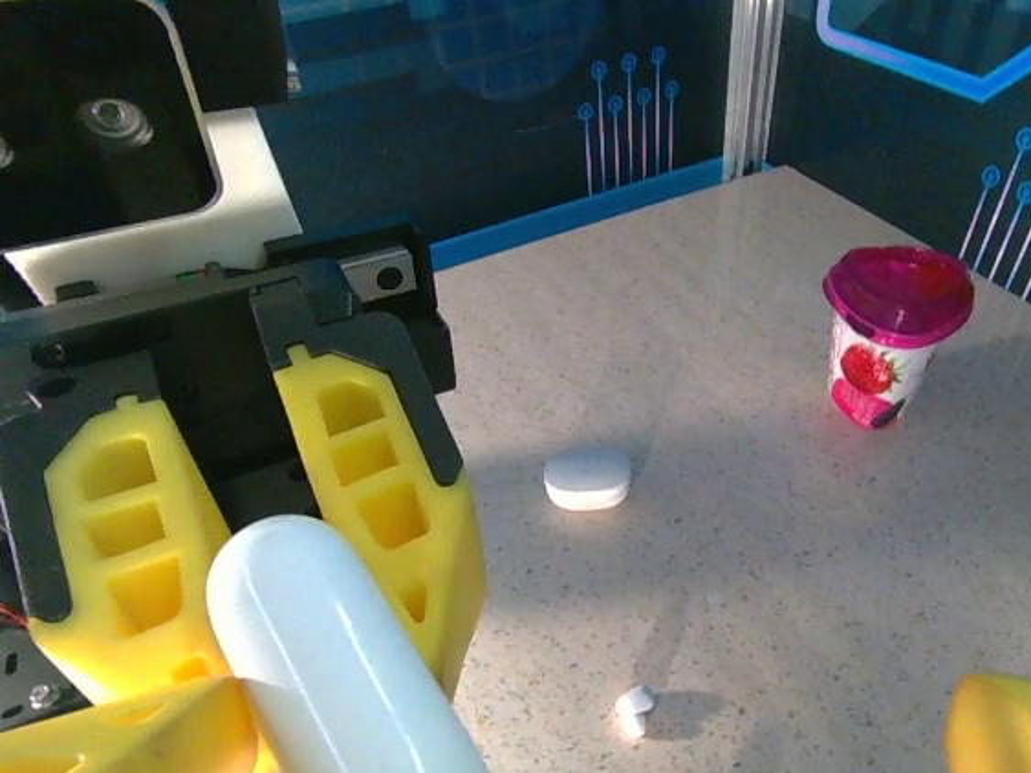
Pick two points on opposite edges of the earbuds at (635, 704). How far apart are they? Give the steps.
Real size ≈ 2.7 cm
Edge pixels: (624, 734), (642, 686)
Apparent size = √((642 - 624)² + (734 - 686)²) = 51 px
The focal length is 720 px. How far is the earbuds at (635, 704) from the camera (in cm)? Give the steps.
Depth = focal length × real size / apparent size = 720 × 2.7 / 51 = 38.1 cm
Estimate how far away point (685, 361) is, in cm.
60.6
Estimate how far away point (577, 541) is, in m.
0.478
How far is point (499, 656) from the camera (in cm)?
42.2
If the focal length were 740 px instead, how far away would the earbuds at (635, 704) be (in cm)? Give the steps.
Depth = focal length × real size / apparent size = 740 × 2.7 / 51 = 39.2 cm
